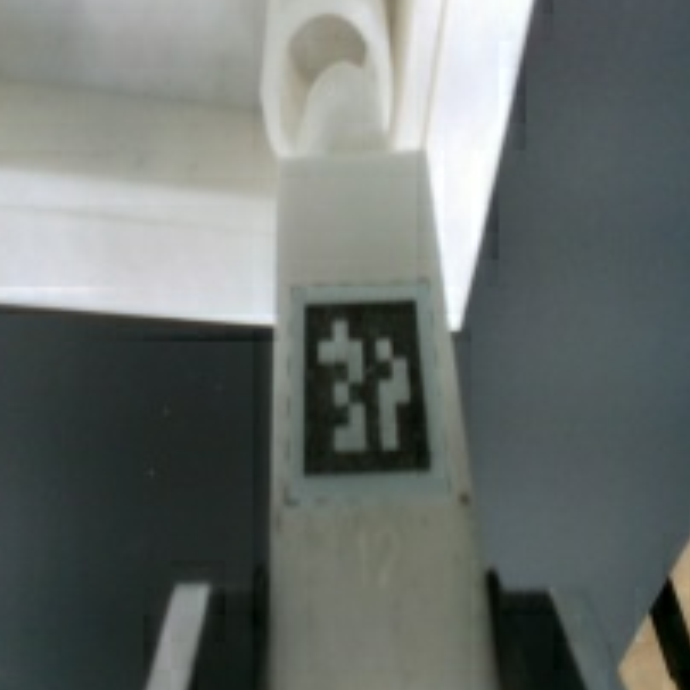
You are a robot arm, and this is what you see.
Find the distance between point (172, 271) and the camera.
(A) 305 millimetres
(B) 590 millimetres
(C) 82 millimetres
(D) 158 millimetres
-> (D) 158 millimetres
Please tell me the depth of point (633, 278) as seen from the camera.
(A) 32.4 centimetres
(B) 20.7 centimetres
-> (B) 20.7 centimetres
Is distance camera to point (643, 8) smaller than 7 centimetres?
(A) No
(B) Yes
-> (A) No
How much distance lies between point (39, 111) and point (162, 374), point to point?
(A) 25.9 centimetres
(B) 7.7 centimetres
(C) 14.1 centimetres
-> (B) 7.7 centimetres
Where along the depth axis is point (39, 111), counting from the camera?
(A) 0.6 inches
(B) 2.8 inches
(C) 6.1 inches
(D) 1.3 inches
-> (C) 6.1 inches
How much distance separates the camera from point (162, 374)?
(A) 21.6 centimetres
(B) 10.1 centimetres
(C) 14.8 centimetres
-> (A) 21.6 centimetres
